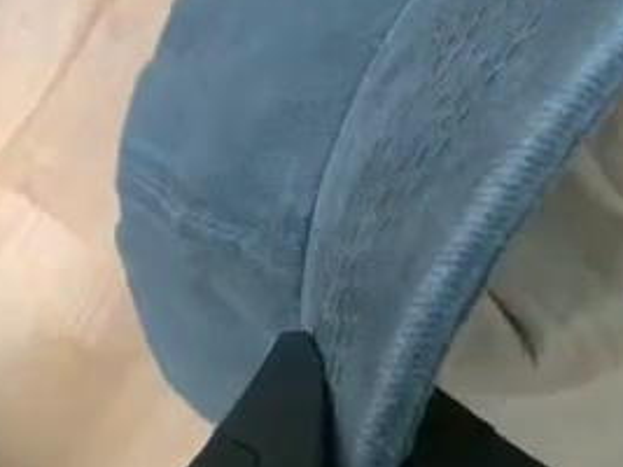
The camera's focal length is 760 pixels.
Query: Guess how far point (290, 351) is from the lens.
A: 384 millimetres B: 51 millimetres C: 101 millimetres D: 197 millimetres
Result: C
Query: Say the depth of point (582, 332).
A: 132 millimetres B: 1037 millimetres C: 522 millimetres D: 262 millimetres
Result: D
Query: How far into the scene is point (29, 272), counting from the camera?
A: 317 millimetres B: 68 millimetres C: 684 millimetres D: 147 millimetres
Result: A
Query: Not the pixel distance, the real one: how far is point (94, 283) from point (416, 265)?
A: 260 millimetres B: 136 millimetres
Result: A
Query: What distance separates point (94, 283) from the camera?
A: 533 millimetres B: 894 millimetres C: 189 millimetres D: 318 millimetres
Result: D
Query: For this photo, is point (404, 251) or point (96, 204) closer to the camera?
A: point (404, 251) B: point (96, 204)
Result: A
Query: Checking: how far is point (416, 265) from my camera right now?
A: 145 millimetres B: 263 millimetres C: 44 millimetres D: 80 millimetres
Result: D
